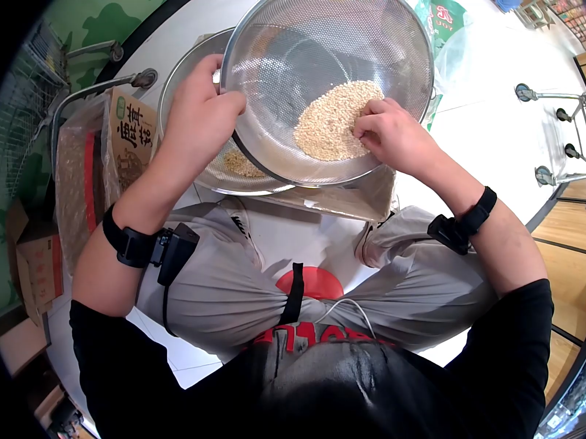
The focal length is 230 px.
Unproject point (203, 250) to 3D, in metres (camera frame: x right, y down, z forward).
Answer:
(-0.130, 0.045, 0.305)

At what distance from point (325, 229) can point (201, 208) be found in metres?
0.41

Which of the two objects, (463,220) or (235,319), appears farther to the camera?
(235,319)

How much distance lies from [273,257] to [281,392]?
595 millimetres

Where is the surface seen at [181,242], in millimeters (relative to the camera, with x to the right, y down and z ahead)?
(-115, 23, 210)

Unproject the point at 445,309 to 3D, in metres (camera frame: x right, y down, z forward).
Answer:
(0.227, 0.139, 0.263)

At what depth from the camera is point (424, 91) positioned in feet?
0.81

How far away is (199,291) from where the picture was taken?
0.28 meters

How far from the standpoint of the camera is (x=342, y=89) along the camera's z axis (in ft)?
0.96

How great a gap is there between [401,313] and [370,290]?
94mm

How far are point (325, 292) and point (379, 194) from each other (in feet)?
1.26

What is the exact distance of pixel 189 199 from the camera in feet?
2.32

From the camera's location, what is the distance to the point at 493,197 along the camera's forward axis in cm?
19.4

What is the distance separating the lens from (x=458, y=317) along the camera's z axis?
25.1cm

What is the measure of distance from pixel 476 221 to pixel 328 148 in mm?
238

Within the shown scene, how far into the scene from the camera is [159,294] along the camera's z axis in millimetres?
232

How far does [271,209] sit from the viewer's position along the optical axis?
741 millimetres

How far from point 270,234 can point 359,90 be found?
0.56m

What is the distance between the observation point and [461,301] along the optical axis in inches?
9.63
